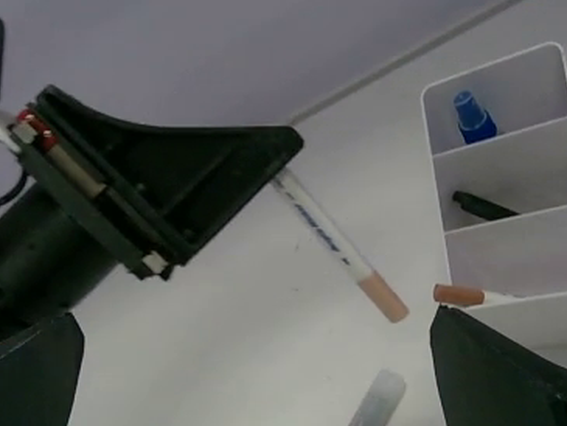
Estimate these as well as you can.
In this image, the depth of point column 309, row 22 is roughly 69.8 cm.
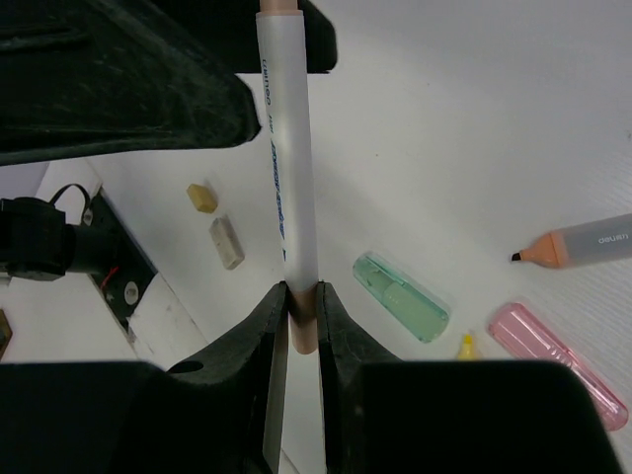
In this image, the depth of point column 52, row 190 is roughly 67.0 cm.
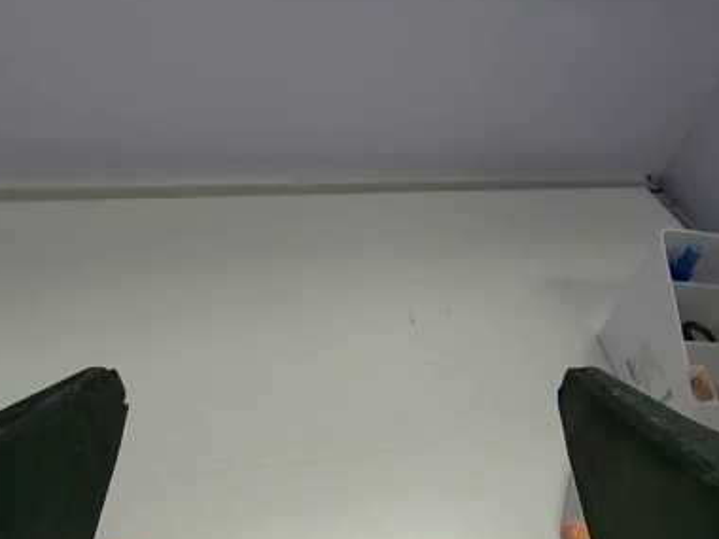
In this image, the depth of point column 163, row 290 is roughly 63.2 cm.
